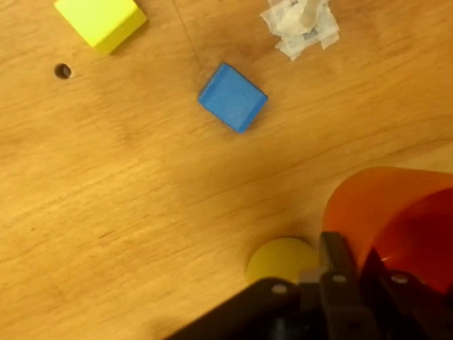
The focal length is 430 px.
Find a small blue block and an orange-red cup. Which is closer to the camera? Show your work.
Small blue block: at (231, 97), depth ≈ 25.5 cm
Orange-red cup: at (452, 228), depth ≈ 22.0 cm
Compare the depths: 22.0 < 25.5
Closer: orange-red cup
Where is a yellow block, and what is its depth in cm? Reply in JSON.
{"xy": [104, 19], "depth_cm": 23.0}
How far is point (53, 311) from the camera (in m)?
0.320
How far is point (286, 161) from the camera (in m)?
0.307
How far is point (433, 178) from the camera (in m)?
0.163
